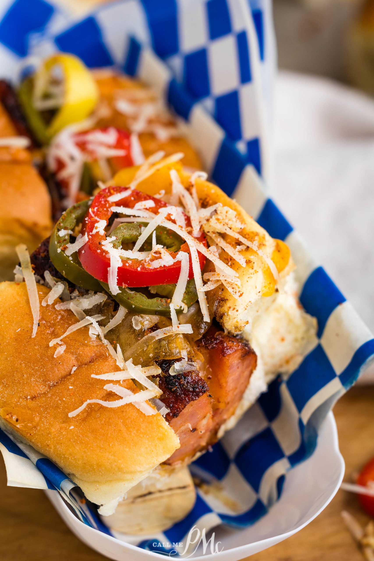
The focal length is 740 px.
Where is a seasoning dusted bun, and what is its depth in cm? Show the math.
Location: (140, 115)
Edge pixels: (93, 75), (201, 166)
Apparent size = √((201 − 93)² + (166 − 75)²) = 141 px
Real size ≈ 4.6 cm
Depth = focal length × real size ÷ apparent size = 740 × 4.6 ÷ 141 = 24.1 cm
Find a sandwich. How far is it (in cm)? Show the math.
Location: (95, 124)
Edge pixels: (18, 93), (199, 161)
Apparent size = √((199 − 18)² + (161 − 93)²) = 193 px
Real size ≈ 6.1 cm
Depth = focal length × real size ÷ apparent size = 740 × 6.1 ÷ 193 = 23.4 cm
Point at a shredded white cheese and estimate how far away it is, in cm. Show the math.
Location: (29, 284)
Edge pixels: (21, 243), (34, 335)
Apparent size = √((34 − 21)² + (335 − 243)²) = 93 px
Real size ≈ 2.1 cm
Depth = focal length × real size ÷ apparent size = 740 × 2.1 ÷ 93 = 16.7 cm
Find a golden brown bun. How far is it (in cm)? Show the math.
Location: (121, 120)
Edge pixels: (94, 75), (199, 168)
Apparent size = √((199 − 94)² + (168 − 75)²) = 140 px
Real size ≈ 4.5 cm
Depth = focal length × real size ÷ apparent size = 740 × 4.5 ÷ 140 = 23.8 cm
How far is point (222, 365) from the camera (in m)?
0.17
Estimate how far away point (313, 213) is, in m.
0.26
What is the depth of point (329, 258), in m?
0.25
